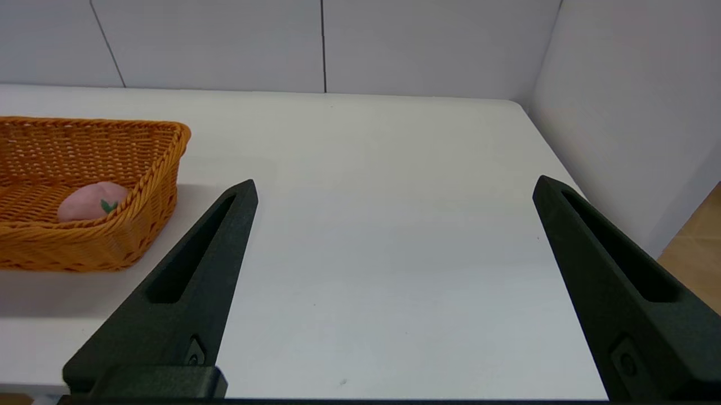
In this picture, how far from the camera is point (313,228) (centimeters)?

39.2

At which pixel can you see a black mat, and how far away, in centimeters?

not found

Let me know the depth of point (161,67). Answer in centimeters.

67.6

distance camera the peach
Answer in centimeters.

35.7

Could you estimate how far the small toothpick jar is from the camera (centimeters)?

no small toothpick jar in view

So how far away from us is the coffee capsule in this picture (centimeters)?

not in frame

